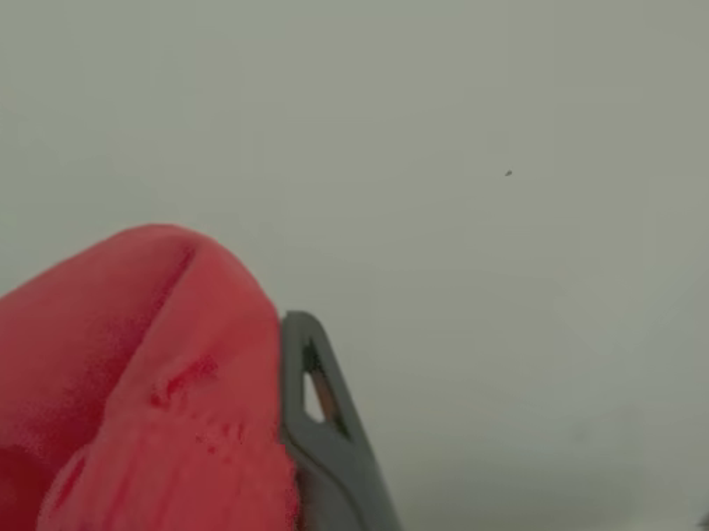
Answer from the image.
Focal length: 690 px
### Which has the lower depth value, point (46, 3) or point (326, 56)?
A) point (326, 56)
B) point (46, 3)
B

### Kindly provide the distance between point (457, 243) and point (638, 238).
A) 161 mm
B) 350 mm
A

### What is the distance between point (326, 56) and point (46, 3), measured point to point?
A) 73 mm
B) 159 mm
B

